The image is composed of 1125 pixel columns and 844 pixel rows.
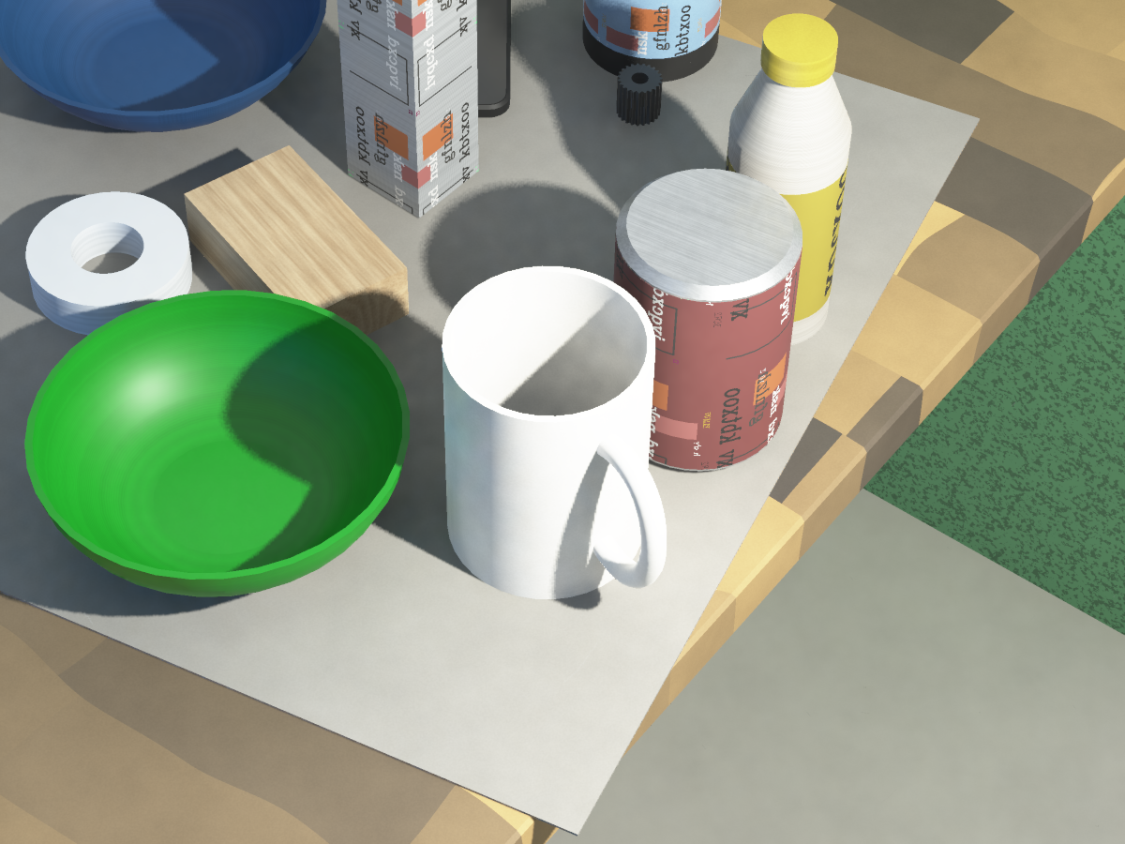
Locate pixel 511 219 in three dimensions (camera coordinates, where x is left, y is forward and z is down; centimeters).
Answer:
(2.3, 117.5, -9.2)

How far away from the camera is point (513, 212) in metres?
1.178

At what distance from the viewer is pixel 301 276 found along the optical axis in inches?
43.66

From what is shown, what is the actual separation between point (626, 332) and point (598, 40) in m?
0.272

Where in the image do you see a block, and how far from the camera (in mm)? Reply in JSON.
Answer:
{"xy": [296, 241], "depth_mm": 1123}

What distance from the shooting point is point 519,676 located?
1.008 metres

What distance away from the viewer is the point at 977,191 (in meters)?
1.194

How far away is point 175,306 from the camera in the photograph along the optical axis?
1075 millimetres

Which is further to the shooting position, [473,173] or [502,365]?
[473,173]

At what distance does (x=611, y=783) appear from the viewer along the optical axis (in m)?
1.832

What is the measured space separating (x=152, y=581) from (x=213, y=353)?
0.447 feet

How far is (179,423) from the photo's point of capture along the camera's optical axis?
108.3 centimetres

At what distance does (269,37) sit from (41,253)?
0.180 metres

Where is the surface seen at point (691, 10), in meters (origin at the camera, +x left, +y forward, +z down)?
(-0.060, 1.211, -0.193)

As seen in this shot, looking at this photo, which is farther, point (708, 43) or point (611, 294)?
point (708, 43)

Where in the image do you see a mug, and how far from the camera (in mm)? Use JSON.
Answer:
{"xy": [551, 472], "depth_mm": 973}

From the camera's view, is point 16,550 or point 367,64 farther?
point 367,64

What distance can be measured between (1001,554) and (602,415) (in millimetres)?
1055

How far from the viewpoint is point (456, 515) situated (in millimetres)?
1028
